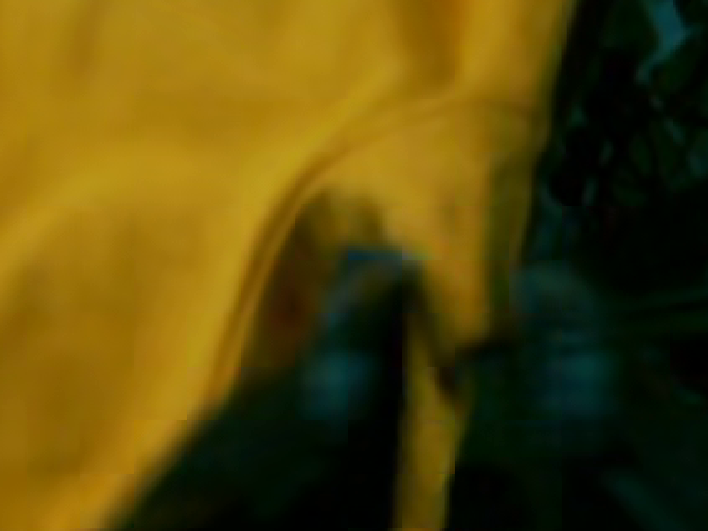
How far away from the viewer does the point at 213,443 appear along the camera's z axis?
0.267 ft

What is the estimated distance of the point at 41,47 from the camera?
177 mm

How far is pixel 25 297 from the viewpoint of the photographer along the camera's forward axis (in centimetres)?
16.6

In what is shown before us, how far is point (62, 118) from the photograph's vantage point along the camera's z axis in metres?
0.173

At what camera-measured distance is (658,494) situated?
6.9 cm

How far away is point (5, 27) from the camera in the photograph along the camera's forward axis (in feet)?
0.586
